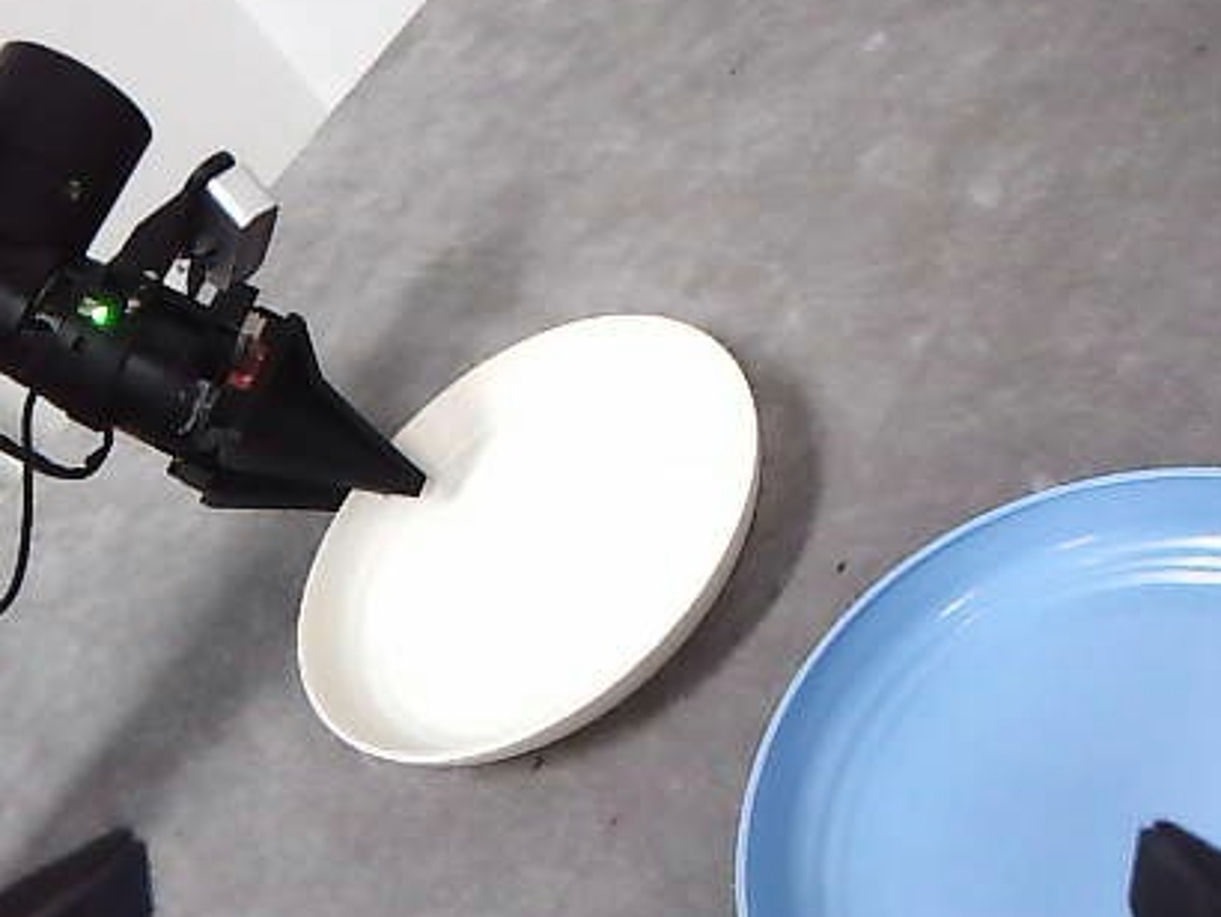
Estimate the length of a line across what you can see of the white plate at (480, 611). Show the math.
Physical span ≈ 19.3 cm
Edge pixels: (341, 737), (724, 354)
Apparent span = sqrt((724 - 341)^2 + (737 - 354)^2) = 542 px
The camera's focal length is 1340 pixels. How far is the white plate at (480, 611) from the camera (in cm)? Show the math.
Depth = focal length * physical span / apparent span = 1340 * 19.3 / 542 = 47.7 cm
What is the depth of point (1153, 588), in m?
0.366
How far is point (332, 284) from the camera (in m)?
0.723
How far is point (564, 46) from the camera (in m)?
0.743
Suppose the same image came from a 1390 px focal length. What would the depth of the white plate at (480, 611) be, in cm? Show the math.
Depth = focal length * physical span / apparent span = 1390 * 19.3 / 542 = 49.5 cm
